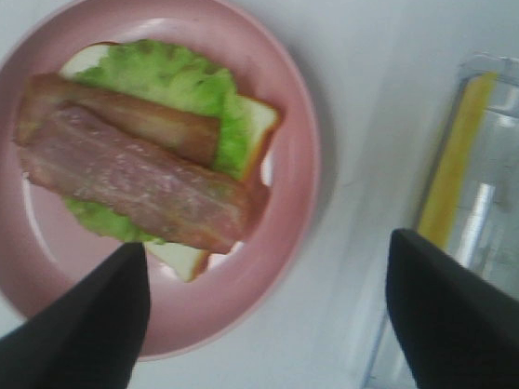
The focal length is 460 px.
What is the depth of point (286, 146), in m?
0.270
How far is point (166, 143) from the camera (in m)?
0.258
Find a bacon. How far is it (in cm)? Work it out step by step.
Pixel: (79, 156)
Edges: (30, 133), (245, 225)
Span in pixels = sqrt((245 - 30)^2 + (225 - 133)^2) = 234 px
Real span ≈ 13.4 cm
Distance = focal length * real span / span in pixels = 460 * 13.4 / 234 = 26.3 cm
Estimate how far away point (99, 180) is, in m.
0.263
